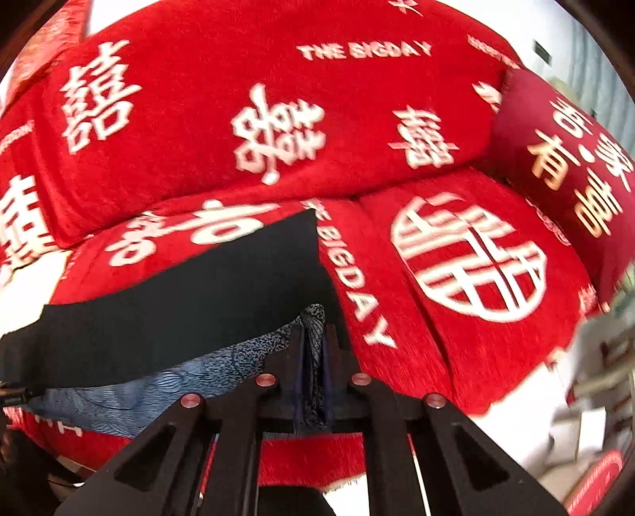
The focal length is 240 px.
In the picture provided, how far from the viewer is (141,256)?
36.4cm

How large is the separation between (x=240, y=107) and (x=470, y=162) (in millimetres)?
562

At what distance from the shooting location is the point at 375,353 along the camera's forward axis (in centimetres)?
25.9

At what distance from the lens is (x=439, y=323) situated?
0.291m

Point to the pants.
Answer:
[179, 310]

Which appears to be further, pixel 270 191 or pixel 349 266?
pixel 270 191

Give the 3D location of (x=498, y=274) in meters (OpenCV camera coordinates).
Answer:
(0.303, 0.007, 0.312)

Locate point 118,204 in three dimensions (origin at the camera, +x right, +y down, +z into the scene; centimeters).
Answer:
(-43.8, -14.9, 41.2)

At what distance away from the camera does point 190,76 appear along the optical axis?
315mm

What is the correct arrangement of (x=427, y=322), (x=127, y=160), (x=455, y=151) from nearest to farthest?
(x=427, y=322), (x=127, y=160), (x=455, y=151)

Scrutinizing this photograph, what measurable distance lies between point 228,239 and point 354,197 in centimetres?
26.4

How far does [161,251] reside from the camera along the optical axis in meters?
0.368

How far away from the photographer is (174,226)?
1.363 feet

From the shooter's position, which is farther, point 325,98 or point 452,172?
point 452,172

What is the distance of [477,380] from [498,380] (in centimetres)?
4.1

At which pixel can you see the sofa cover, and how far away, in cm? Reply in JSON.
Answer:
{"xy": [468, 310], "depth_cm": 29.3}

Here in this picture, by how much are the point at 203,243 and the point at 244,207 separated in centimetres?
11.2

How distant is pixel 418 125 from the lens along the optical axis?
1.422 ft

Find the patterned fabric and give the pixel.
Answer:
(314, 330)

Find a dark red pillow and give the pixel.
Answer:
(564, 167)

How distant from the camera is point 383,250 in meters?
0.375
